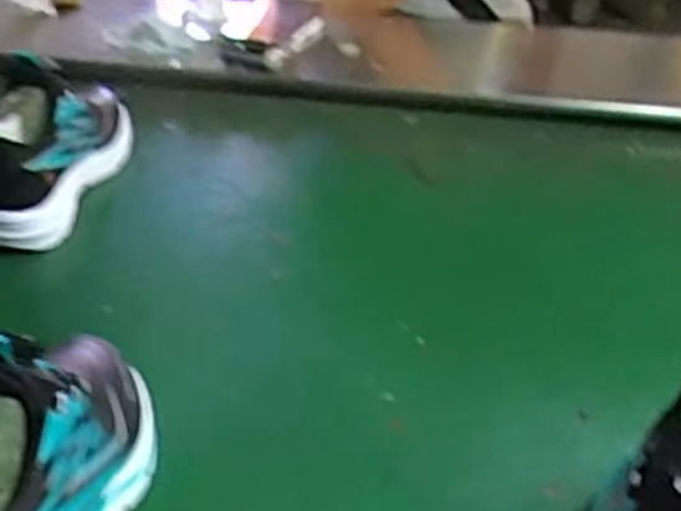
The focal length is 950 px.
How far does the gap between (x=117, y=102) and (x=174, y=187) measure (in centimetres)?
13.3

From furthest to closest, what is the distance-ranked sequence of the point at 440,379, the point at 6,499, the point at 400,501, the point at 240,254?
1. the point at 240,254
2. the point at 440,379
3. the point at 400,501
4. the point at 6,499

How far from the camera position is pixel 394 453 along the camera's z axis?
0.629 m

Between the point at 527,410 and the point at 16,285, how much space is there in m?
0.453

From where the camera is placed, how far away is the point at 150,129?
3.122 feet

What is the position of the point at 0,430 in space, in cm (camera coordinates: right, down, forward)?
(-16.6, 8.6, 45.3)

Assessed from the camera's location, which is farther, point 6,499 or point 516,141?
point 516,141

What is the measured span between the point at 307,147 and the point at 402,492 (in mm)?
451

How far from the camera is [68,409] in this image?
0.508m

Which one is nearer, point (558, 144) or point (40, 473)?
point (40, 473)

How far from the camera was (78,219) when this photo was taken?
0.837 metres

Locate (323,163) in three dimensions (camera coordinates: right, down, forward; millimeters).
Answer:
(-17, -92, 951)

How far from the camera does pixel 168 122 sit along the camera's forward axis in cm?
96.5

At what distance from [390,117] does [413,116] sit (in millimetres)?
23

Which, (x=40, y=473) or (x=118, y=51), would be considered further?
(x=118, y=51)

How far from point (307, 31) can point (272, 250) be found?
1.302 feet

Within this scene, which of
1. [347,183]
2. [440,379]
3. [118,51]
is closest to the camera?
[440,379]

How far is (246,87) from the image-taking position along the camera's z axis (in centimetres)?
103.3

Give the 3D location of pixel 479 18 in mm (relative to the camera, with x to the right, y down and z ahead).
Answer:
(174, -300, 1223)

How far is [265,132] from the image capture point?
984mm

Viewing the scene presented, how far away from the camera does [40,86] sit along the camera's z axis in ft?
2.594

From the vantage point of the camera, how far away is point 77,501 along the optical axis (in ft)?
1.611

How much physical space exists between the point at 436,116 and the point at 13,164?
1.444ft
